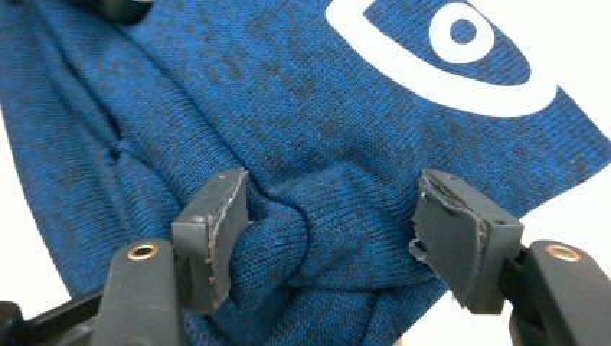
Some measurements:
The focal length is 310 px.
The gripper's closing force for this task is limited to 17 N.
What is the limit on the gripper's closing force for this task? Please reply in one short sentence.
The closing force is limited to 17 N.
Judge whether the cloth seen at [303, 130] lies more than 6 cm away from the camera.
Yes.
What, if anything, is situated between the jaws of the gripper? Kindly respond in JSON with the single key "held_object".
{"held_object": "blue fabric"}
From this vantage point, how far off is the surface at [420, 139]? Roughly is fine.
About 10 cm.
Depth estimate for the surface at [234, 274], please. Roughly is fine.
About 8 cm.
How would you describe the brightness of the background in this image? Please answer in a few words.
Very bright, nearly white
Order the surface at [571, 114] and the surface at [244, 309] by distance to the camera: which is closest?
The surface at [244, 309].
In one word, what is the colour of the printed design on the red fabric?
White; the fabric is blue, not red.
